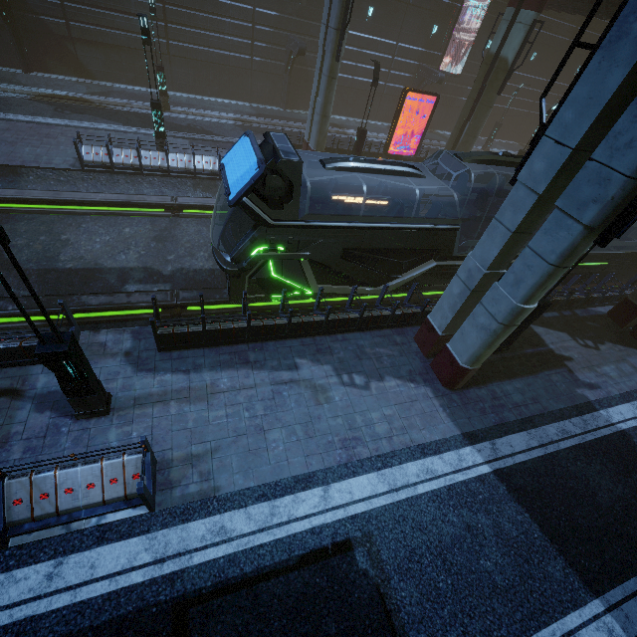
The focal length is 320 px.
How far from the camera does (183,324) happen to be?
841cm

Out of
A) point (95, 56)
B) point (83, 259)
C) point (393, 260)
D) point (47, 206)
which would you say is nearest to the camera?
point (393, 260)

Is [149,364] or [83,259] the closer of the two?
[149,364]

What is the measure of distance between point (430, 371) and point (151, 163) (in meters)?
15.8

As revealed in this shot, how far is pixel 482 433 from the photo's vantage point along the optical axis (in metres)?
9.06

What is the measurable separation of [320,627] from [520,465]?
20.8ft

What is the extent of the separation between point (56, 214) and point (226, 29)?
19638 mm

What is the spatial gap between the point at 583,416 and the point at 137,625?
12.7m

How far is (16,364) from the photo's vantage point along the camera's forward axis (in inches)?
304

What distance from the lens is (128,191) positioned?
15.3 m

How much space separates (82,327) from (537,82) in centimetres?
4493

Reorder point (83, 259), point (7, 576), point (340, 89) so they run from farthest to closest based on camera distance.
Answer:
point (340, 89), point (83, 259), point (7, 576)

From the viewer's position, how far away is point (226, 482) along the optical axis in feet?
22.8

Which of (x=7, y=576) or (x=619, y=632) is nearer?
(x=7, y=576)

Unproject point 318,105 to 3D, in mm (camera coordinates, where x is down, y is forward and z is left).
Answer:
(-11626, 17344, -27)

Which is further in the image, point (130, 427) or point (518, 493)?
point (518, 493)

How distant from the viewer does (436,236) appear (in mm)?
10609

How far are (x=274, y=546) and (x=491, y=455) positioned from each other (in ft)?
20.0

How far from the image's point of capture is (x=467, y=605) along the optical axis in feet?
20.6

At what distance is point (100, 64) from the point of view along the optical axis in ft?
74.8

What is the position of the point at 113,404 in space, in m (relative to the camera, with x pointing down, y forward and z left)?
(2.06, 7.61, 4.89)

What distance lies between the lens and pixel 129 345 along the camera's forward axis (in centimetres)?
878

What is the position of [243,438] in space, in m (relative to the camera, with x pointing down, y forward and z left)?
(2.88, 7.66, 1.81)
